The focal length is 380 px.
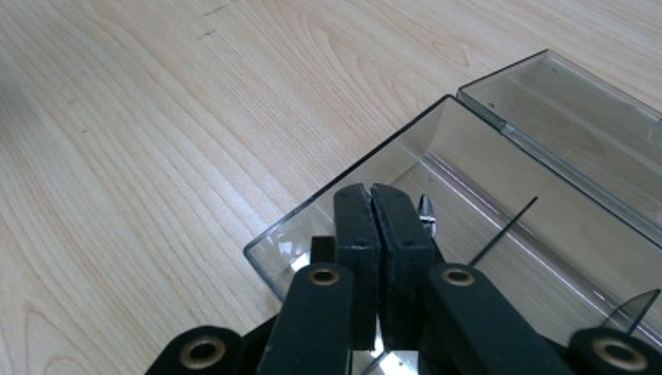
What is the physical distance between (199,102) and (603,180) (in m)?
0.245

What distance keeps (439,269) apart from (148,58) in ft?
0.868

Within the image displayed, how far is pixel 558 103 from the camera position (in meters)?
0.238

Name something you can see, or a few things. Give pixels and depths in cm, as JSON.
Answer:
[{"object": "box", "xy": [525, 245], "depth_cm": 18.8}]

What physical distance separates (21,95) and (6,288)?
0.136 metres

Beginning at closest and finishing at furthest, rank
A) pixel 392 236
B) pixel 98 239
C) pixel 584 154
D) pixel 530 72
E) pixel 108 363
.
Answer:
pixel 392 236 < pixel 108 363 < pixel 98 239 < pixel 584 154 < pixel 530 72

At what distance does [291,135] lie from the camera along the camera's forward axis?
0.229 m

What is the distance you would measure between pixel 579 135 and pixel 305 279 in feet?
0.737

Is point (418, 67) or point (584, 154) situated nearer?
point (584, 154)

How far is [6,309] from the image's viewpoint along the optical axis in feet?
0.587

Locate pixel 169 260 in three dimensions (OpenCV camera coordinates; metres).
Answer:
(-0.081, 0.037, 0.190)

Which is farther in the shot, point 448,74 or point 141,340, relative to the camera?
point 448,74

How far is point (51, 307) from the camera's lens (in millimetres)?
179

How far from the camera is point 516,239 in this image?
0.189 m

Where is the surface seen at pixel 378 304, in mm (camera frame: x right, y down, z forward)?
(10, 25, 81)

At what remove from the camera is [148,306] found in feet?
0.586

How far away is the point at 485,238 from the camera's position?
0.626 ft

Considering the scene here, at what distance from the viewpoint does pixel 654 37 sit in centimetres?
26.9
